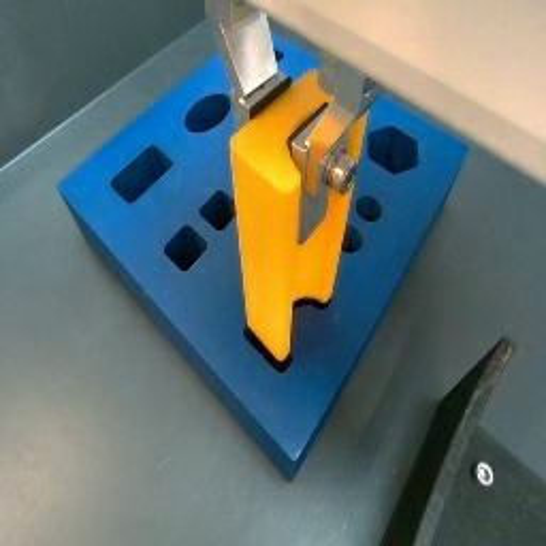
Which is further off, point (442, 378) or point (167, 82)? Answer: point (167, 82)
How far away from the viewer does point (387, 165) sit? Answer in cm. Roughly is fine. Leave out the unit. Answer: 29
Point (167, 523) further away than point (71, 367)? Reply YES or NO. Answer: NO
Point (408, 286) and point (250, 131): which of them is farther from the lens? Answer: point (408, 286)
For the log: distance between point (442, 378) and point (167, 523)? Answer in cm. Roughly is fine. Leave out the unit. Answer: 20
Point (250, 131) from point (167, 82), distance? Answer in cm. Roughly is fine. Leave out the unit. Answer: 32
